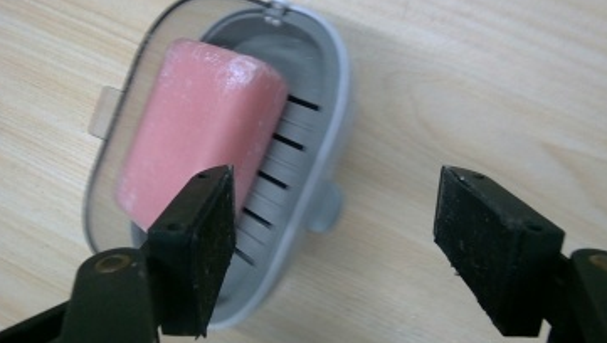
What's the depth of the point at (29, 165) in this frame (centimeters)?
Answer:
About 20.7 cm
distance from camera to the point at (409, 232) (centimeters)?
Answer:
About 18.4 cm
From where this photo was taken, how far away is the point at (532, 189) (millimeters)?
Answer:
About 177 mm
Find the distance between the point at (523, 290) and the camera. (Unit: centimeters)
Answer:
About 7.0 cm
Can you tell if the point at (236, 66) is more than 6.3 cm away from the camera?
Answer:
Yes
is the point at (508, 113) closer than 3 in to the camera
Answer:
No
